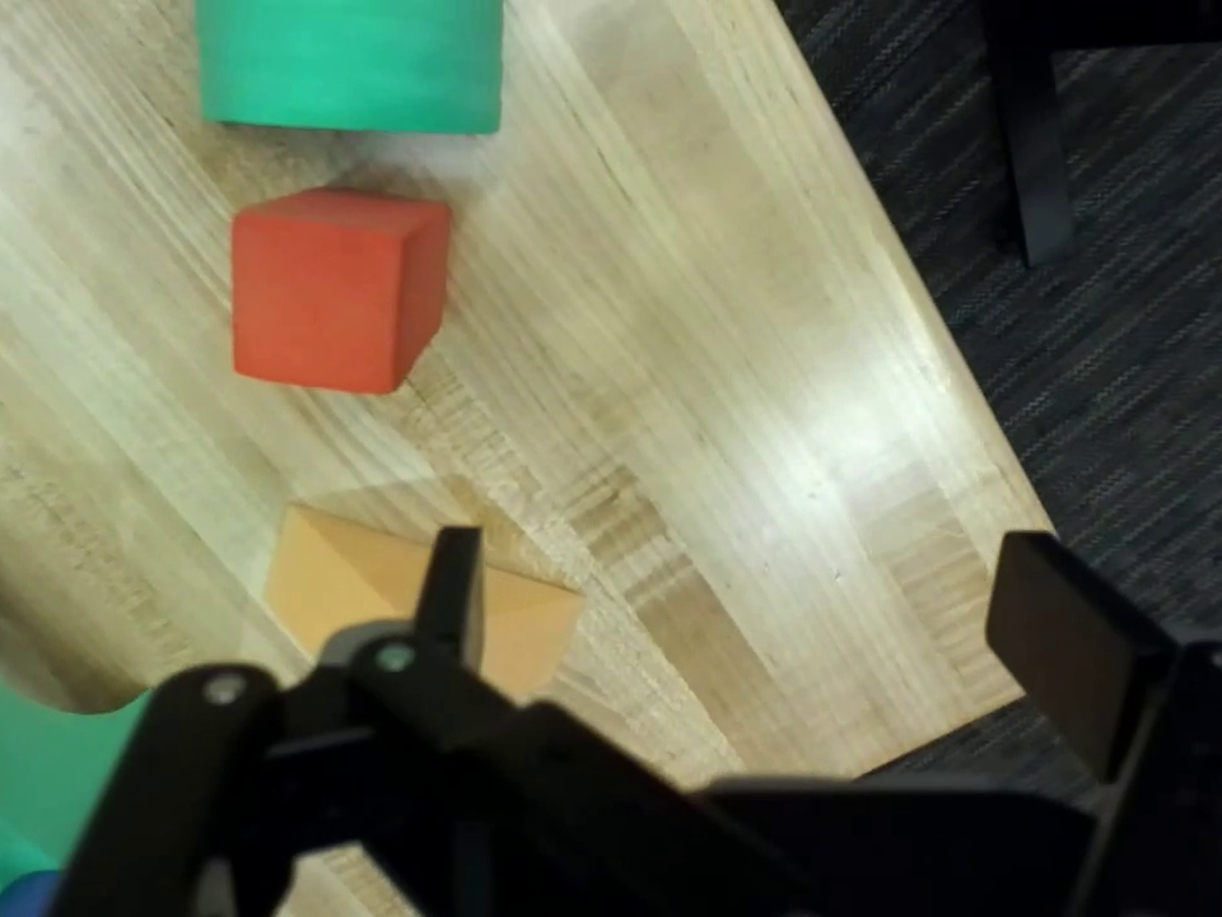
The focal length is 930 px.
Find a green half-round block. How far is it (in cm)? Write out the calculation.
Pixel: (343, 65)
Endpoints: (200, 66), (500, 66)
Apparent size = 500 − 200 = 300 px
Actual size ≈ 7.7 cm
Depth = focal length × actual size / apparent size = 930 × 7.7 / 300 = 23.9 cm
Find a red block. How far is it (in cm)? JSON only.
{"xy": [337, 250], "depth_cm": 20.0}
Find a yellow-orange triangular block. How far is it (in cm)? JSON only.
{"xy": [348, 571], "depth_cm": 29.2}
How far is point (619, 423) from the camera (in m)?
0.294
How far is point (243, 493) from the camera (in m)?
0.305
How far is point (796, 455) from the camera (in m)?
0.296
